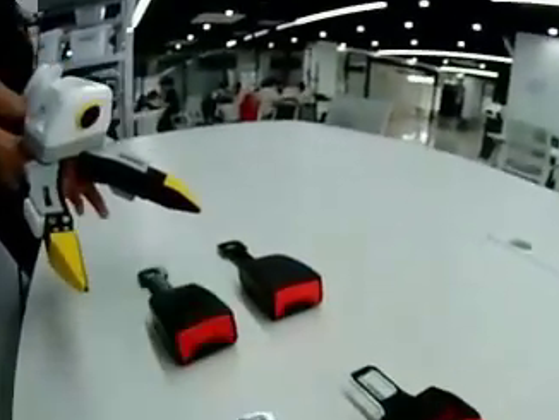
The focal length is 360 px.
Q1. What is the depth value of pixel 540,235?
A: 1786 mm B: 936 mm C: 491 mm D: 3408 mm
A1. C

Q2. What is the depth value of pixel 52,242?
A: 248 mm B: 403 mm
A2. A

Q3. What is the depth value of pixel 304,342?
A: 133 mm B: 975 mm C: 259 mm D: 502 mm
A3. C

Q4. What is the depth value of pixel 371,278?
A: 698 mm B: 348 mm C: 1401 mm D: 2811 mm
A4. B

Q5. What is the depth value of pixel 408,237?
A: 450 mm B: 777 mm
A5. A

